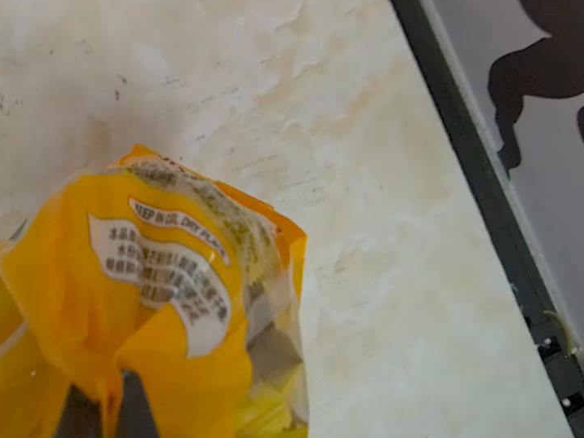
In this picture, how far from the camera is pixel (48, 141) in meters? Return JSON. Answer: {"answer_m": 0.259}
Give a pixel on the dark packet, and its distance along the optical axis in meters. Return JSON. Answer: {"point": null, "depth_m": null}
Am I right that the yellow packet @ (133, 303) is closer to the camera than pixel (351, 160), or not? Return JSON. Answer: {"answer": true}
